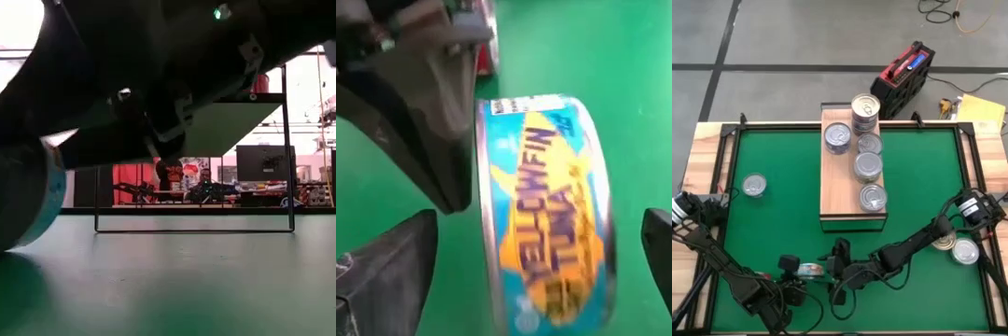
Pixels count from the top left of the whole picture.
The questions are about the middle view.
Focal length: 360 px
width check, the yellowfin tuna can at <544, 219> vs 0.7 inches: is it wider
Yes.
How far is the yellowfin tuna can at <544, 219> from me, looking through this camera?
The yellowfin tuna can at <544, 219> lies at roughly 0.098 metres from the camera.
